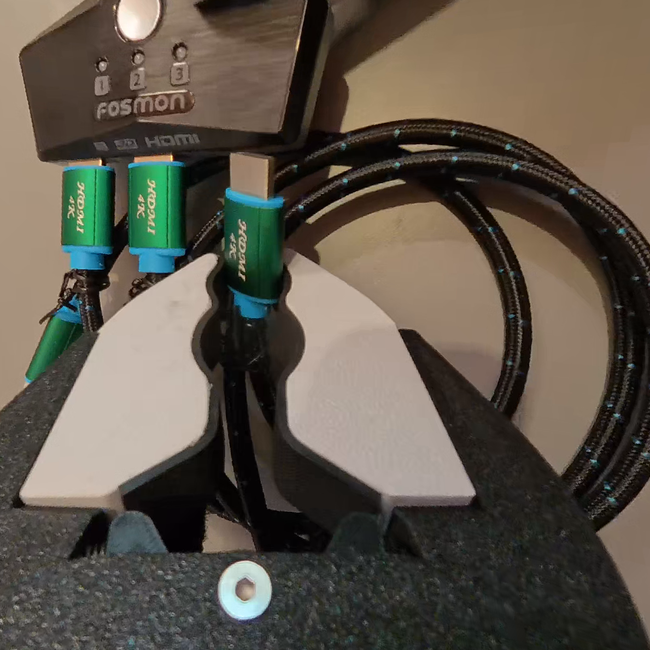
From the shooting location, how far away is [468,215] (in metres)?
0.135

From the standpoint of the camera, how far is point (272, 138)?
0.345 ft

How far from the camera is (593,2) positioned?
0.425ft

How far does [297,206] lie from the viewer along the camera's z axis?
0.413 feet

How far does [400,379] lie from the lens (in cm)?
8.8

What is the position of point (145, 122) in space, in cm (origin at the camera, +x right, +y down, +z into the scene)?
(-5.0, -5.7, 11.0)

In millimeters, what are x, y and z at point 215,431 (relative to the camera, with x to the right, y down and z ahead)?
(-19, 17, 73)

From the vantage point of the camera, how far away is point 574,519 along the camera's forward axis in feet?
0.230

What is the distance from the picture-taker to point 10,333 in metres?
0.165

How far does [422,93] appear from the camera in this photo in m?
0.137

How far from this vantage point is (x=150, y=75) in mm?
108
